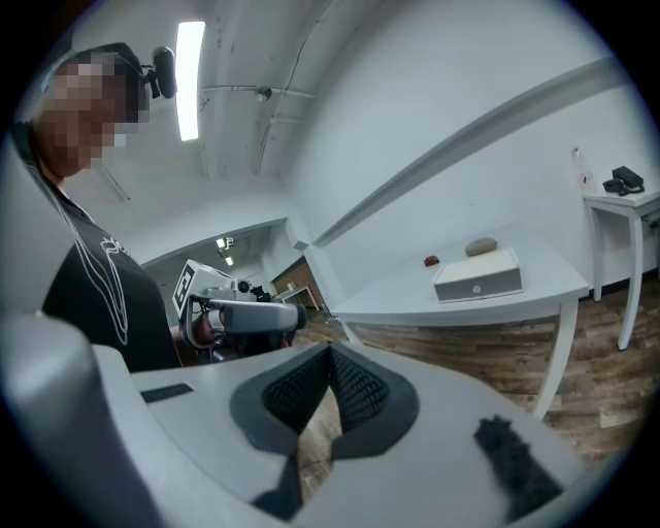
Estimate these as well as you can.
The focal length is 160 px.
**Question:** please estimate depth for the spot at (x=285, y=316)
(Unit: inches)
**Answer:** The distance from the camera to the spot at (x=285, y=316) is 5.1 inches.

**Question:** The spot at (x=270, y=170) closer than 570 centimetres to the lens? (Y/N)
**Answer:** Y

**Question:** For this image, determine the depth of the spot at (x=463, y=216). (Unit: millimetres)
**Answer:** Looking through the camera, the spot at (x=463, y=216) is about 966 millimetres away.

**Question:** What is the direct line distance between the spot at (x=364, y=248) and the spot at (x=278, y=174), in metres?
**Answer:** The distance from the spot at (x=364, y=248) to the spot at (x=278, y=174) is 2.172 metres.

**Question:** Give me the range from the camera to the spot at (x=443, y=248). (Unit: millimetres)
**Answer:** The spot at (x=443, y=248) sits 1166 millimetres from the camera.

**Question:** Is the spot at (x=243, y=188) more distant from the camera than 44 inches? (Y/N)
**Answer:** Y

